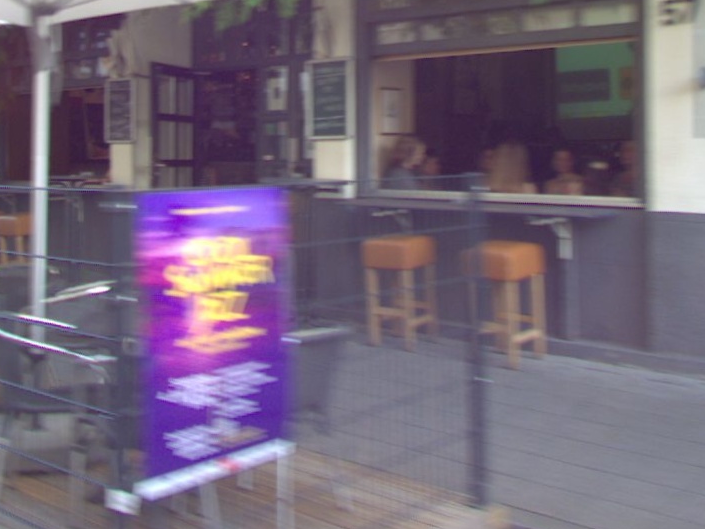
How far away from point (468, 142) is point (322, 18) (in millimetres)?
5411

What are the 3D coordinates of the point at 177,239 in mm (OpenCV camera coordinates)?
(-1704, -233, 9637)

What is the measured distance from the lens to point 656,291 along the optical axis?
6.38 metres

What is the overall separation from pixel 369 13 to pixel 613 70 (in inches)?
363

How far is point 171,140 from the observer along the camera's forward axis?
9.48 m

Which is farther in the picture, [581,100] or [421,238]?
[581,100]

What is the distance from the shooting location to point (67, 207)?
30.9ft

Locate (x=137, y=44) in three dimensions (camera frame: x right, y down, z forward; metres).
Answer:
(-2.09, -2.06, 9.36)

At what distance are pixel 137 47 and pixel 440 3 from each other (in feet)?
11.4

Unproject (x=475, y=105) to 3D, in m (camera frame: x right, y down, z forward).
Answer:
(1.56, -1.98, 12.82)

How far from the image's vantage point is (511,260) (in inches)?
248

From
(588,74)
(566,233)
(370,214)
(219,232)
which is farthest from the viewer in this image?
(588,74)

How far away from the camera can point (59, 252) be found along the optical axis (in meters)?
10.5

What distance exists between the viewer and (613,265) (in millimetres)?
6390

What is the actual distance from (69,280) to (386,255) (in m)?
4.58

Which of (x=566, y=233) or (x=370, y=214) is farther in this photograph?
(x=370, y=214)

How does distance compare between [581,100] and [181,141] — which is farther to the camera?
[581,100]

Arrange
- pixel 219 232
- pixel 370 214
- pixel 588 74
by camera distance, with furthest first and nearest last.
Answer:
pixel 588 74
pixel 219 232
pixel 370 214

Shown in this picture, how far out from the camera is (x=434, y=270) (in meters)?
7.40

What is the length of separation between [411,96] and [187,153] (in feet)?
8.89

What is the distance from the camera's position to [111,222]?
9727mm

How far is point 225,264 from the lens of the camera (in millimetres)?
10988

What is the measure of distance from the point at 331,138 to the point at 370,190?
21.0 inches
